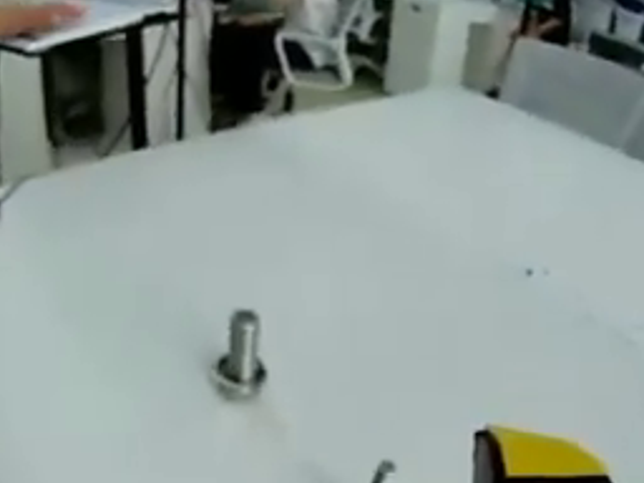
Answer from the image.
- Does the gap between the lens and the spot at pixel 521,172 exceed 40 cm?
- Yes.
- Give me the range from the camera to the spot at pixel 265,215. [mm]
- Approximately 576 mm.
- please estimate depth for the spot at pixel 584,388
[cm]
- Approximately 39.7 cm.
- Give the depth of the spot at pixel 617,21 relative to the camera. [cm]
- Approximately 361.1 cm.
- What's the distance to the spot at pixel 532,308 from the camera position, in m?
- Approximately 0.487 m.
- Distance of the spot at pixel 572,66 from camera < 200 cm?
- Yes.
